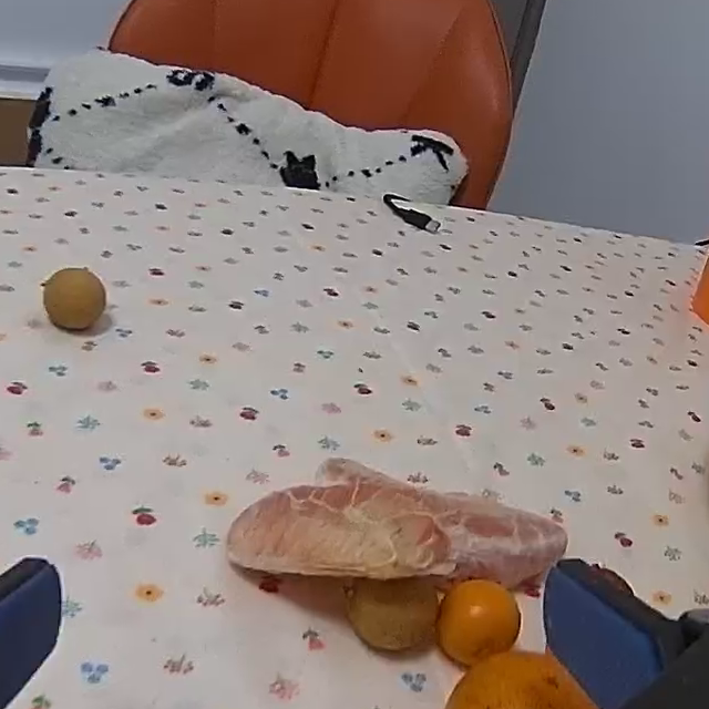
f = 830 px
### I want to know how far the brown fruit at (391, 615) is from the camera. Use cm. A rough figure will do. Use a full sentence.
The camera sees the brown fruit at (391, 615) at a depth of 22 cm.

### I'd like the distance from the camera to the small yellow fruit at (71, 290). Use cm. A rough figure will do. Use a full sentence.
The estimated depth of the small yellow fruit at (71, 290) from the camera is 33 cm.

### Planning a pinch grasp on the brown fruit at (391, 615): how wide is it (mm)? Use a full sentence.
The real-world width of the brown fruit at (391, 615) is close to 25 mm.

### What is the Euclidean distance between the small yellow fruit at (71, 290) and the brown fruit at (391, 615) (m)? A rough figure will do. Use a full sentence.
A straight line from the small yellow fruit at (71, 290) to the brown fruit at (391, 615) would be 0.19 m long.

